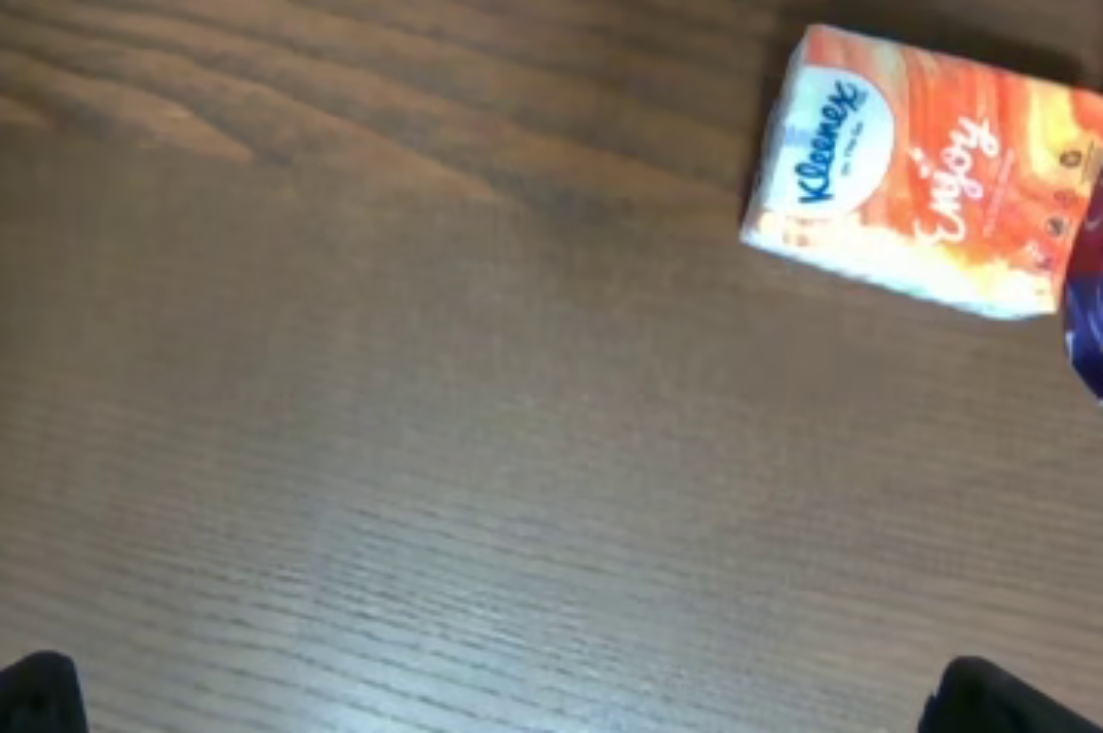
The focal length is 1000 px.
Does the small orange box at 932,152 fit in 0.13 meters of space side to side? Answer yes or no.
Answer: yes
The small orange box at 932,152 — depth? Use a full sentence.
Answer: The estimated depth of the small orange box at 932,152 from the camera is 0.230 meters.
